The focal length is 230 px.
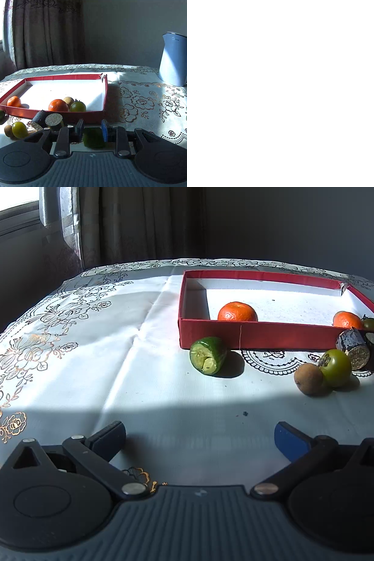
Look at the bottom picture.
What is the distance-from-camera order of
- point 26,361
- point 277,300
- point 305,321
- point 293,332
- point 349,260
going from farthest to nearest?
point 349,260, point 277,300, point 305,321, point 26,361, point 293,332

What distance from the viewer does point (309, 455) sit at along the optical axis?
2.96 inches

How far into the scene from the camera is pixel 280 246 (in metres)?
1.050

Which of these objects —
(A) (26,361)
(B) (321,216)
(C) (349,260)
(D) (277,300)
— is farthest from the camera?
(C) (349,260)

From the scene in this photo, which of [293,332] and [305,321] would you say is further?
[305,321]

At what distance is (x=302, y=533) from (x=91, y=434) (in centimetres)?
15.0

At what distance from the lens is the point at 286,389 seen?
0.592 ft

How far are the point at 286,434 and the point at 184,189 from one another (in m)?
1.226

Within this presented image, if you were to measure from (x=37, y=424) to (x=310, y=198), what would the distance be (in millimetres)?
1449

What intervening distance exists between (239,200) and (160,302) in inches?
43.47

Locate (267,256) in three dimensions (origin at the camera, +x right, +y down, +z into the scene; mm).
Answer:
(451, -673, 1108)

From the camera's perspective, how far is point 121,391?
18.6 cm

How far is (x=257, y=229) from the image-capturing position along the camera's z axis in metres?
1.032

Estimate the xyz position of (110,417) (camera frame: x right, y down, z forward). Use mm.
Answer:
(-59, 33, 165)

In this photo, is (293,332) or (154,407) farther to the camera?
(293,332)

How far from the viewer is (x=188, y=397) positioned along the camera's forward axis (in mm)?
179

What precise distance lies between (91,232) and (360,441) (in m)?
0.775

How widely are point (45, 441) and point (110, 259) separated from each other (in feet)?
2.189

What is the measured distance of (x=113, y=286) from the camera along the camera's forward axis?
1.344 ft

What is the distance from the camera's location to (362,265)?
36.71 inches

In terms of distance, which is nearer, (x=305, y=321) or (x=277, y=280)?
(x=305, y=321)

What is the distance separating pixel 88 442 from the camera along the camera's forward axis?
99mm

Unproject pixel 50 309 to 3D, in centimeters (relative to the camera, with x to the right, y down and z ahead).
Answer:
(-24.6, -11.4, 33.9)
